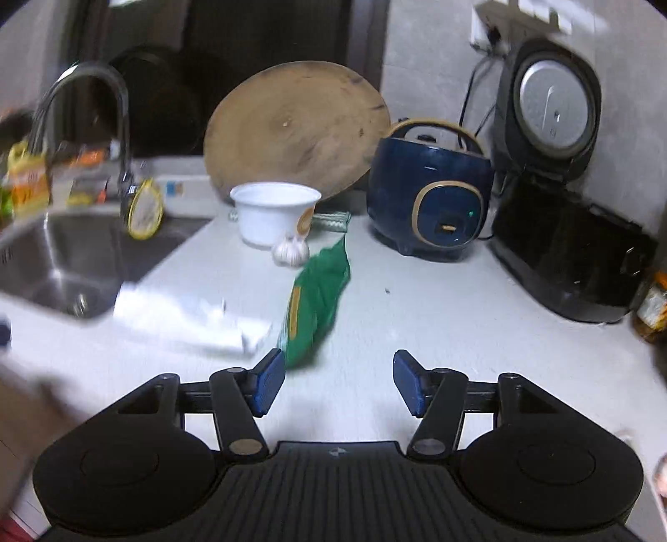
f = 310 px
Suppose the garlic bulb stays put and the dark blue rice cooker is blown toward it. Would the dark blue rice cooker drift to the right in the photo? Answer in JSON. -> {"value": "no"}
Which way would a fan aimed from the garlic bulb at the dark blue rice cooker push the air, right or left as seen by the camera? Answer in JSON. -> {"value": "right"}
